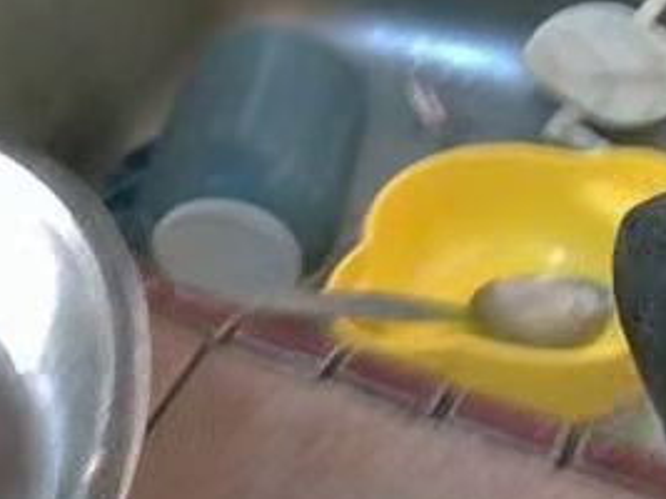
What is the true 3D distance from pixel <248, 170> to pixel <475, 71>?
I'd say 17.3 centimetres.

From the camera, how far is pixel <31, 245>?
It's 17.0 centimetres away.

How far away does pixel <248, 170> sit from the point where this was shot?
36.9 centimetres, roughly.

